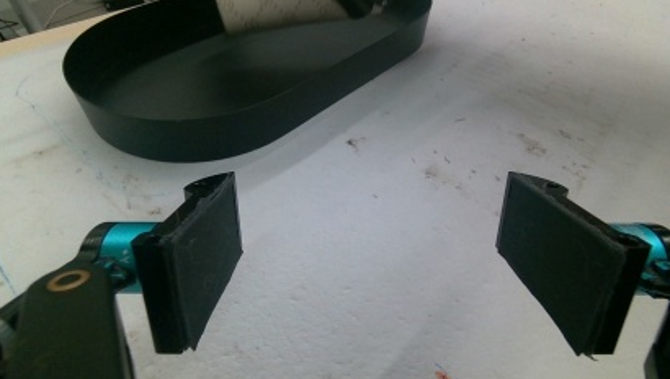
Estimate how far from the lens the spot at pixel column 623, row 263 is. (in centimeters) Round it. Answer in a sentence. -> The distance between the lens and the spot at pixel column 623, row 263 is 6 cm.
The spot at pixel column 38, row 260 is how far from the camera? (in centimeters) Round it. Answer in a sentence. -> The estimated depth of the spot at pixel column 38, row 260 from the camera is 16 cm.
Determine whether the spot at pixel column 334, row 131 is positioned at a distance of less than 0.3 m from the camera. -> Yes
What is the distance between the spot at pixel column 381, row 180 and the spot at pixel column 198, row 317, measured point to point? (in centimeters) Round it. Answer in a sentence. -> Going straight from the spot at pixel column 381, row 180 to the spot at pixel column 198, row 317 covers 14 cm.
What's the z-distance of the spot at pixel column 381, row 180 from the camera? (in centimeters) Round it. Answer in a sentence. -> The distance from the camera to the spot at pixel column 381, row 180 is 20 cm.
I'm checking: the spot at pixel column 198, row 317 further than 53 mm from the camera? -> Yes
